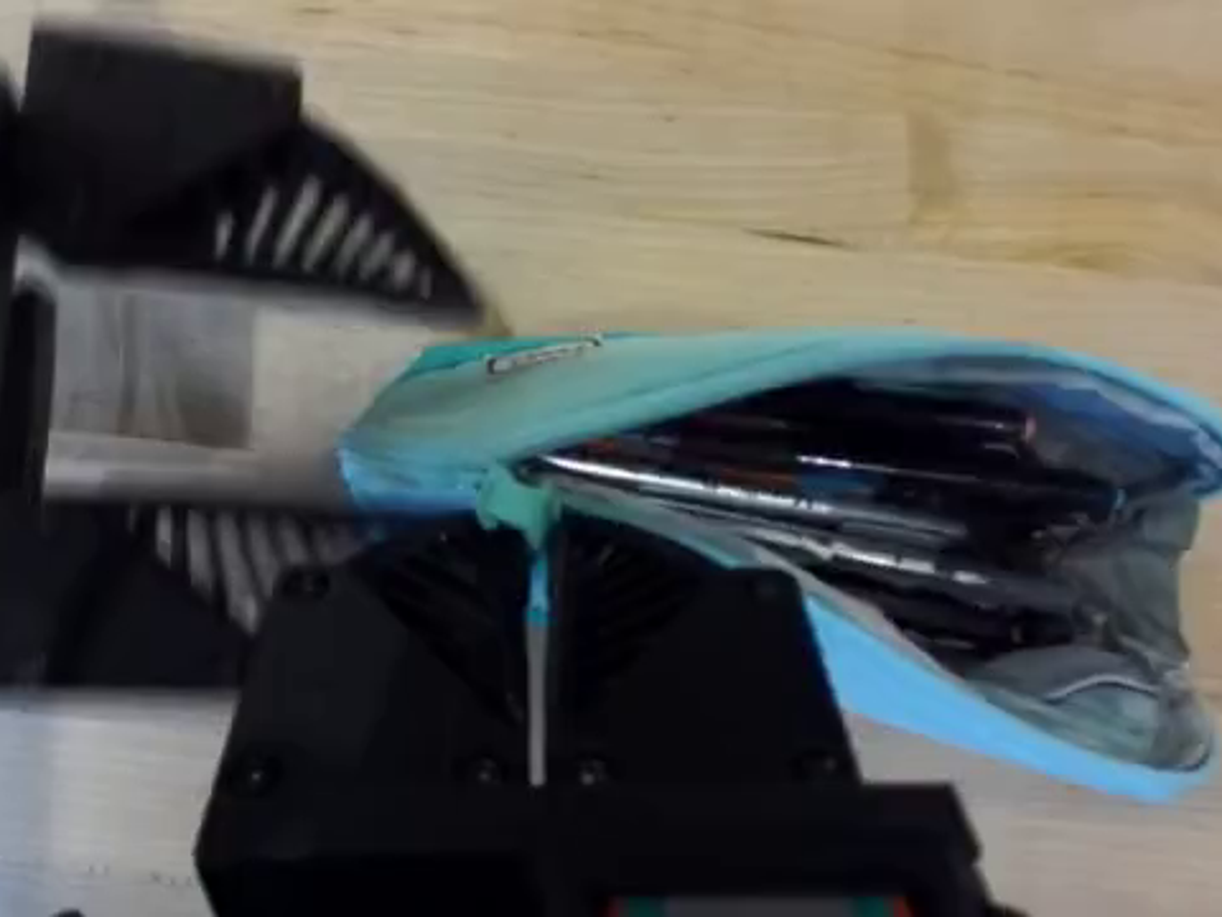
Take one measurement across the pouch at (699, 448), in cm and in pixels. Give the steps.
Real size ~ 22.0 cm
Edge pixels: (417, 360), (1177, 599)
Size in pixels = sqrt((1177 - 417)**2 + (599 - 360)**2) = 797 px
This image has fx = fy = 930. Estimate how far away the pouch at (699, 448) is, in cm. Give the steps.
Distance = focal length * real size / size in pixels = 930 * 22.0 / 797 = 25.7 cm
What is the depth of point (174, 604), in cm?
17.6
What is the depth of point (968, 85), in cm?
30.5
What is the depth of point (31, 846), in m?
0.29
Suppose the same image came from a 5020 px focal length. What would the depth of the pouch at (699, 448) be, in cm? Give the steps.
Distance = focal length * real size / size in pixels = 5020 * 22.0 / 797 = 138.6 cm
